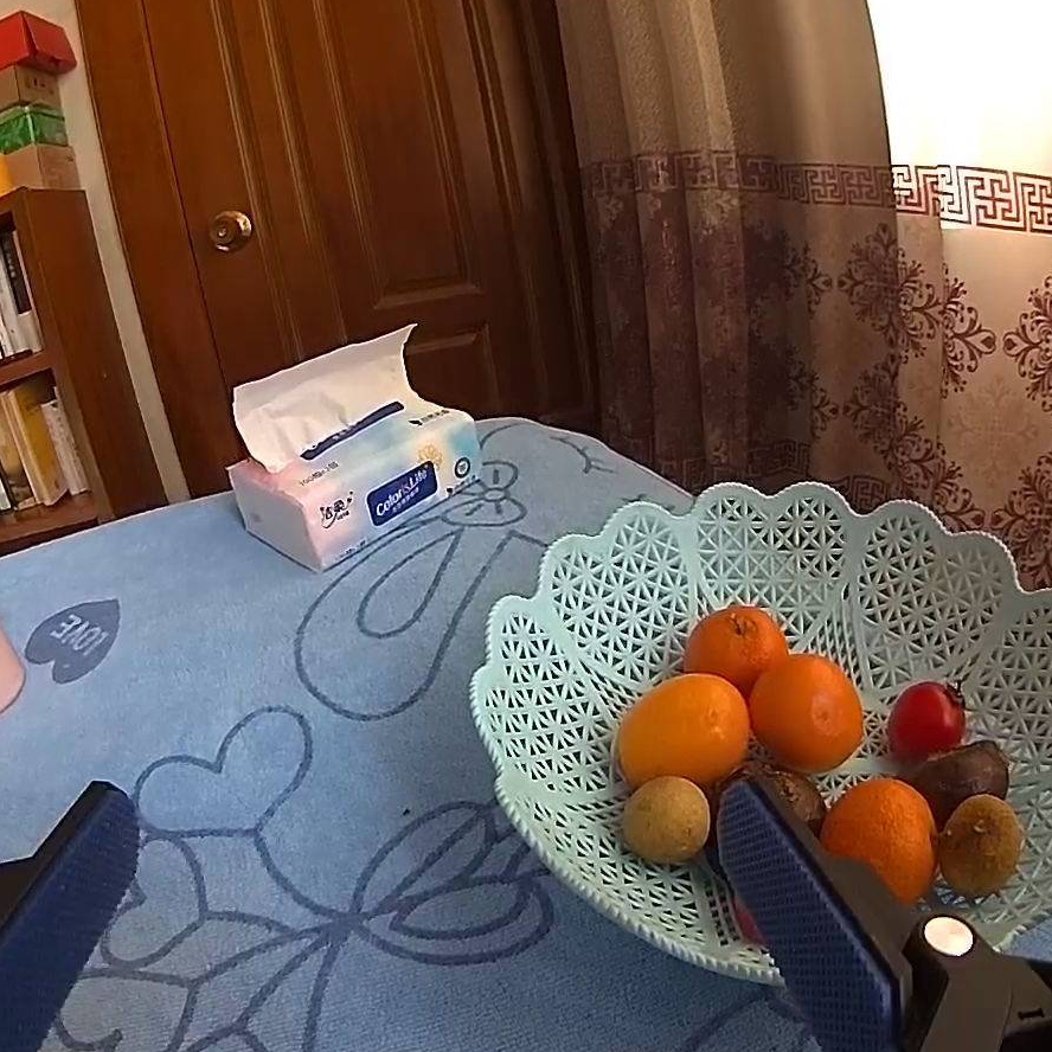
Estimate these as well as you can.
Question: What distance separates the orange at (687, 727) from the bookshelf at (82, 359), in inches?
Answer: ~45 inches

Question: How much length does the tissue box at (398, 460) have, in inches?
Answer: I'd guess 6 inches.

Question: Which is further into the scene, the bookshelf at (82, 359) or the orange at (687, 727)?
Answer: Looks like the bookshelf.

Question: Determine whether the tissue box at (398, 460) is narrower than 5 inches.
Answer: Yes.

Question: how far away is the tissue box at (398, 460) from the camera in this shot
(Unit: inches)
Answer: 16 inches or so.

